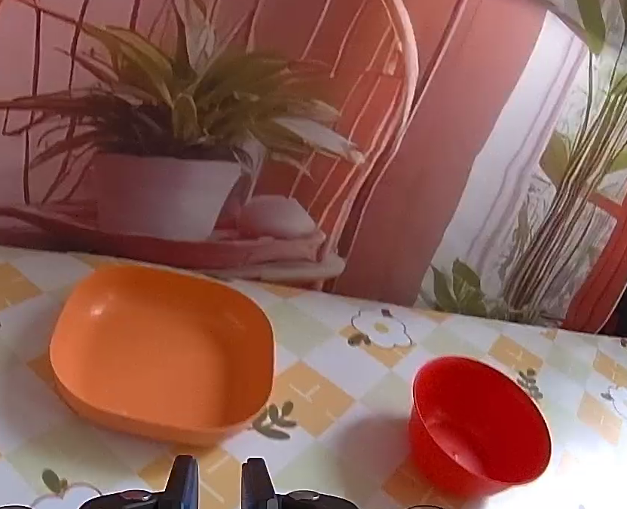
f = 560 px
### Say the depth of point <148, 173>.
Roughly 47.4 centimeters.

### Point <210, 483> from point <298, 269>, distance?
~31.9 centimeters

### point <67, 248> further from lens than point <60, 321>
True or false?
True.

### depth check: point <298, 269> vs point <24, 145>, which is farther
Looks like point <298, 269>.

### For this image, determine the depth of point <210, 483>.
Looks like 29.8 centimeters.

